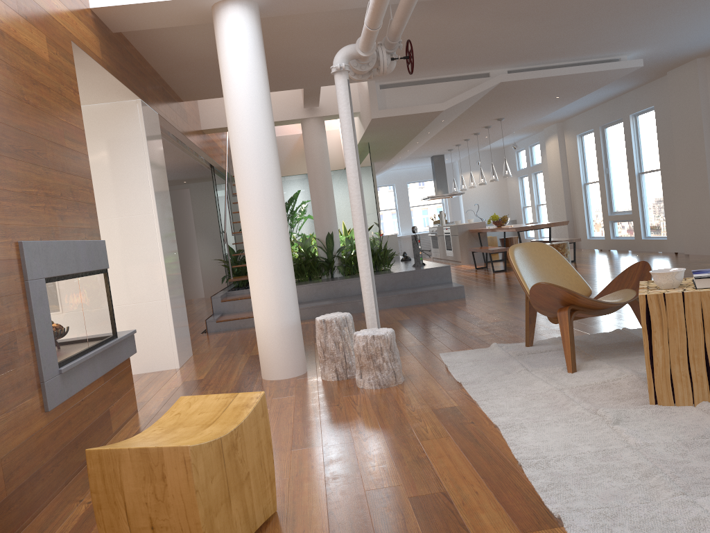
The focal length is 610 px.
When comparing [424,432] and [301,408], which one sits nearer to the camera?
[424,432]

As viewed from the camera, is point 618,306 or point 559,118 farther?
point 559,118

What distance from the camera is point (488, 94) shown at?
8.11 metres

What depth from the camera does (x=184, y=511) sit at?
1722 mm

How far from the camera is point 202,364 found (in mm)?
5287

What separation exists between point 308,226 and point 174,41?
7.78 metres

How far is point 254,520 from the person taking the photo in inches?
80.1

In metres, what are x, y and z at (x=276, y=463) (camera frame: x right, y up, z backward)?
(-0.34, -0.86, -2.68)

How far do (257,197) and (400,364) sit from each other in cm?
150

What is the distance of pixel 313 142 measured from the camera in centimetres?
841

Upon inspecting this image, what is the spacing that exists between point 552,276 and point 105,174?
3638mm

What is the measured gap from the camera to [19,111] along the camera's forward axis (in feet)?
9.10

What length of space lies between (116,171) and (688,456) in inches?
179

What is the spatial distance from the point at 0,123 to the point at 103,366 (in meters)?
1.39

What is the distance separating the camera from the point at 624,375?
324 centimetres

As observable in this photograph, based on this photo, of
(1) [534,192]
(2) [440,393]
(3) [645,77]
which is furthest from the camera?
(1) [534,192]

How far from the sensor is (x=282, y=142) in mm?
12584

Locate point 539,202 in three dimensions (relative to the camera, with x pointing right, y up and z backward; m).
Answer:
(4.56, 1.58, -15.18)

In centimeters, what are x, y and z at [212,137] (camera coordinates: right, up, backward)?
(-215, 194, -928)

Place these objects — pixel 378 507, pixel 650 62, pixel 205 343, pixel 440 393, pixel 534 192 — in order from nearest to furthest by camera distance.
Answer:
pixel 378 507 < pixel 440 393 < pixel 205 343 < pixel 650 62 < pixel 534 192

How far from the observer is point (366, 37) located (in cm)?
405

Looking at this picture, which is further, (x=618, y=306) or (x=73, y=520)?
(x=618, y=306)

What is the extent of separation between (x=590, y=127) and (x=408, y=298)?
22.0 ft
